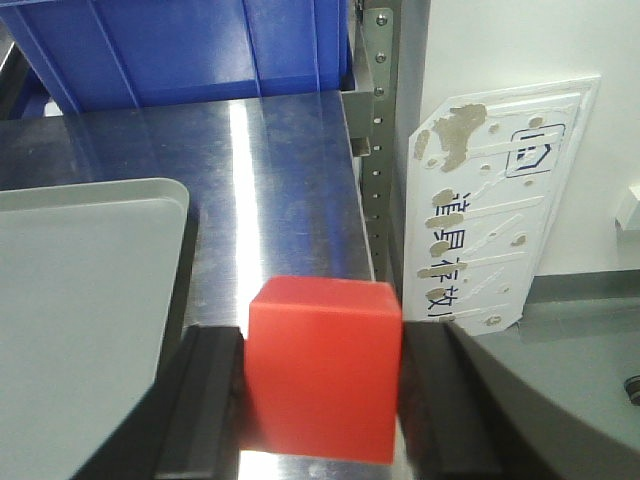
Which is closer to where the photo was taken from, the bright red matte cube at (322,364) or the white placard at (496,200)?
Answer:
bright red matte cube
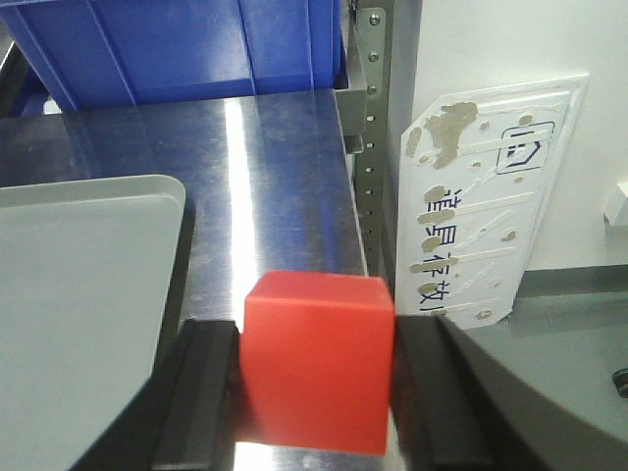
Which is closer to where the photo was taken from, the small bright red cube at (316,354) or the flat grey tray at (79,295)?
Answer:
small bright red cube
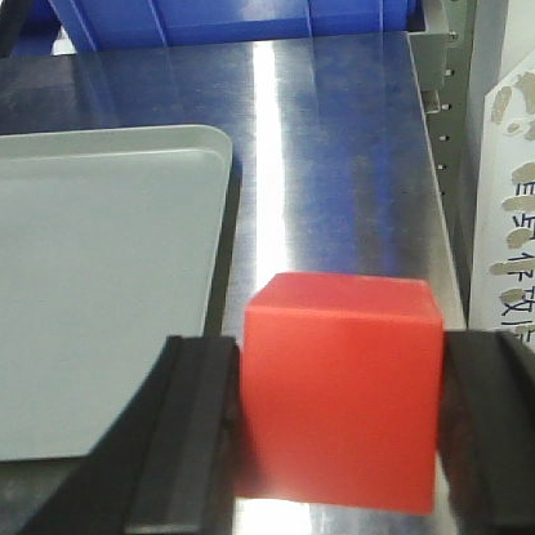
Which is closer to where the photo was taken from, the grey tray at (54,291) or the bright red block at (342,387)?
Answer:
bright red block
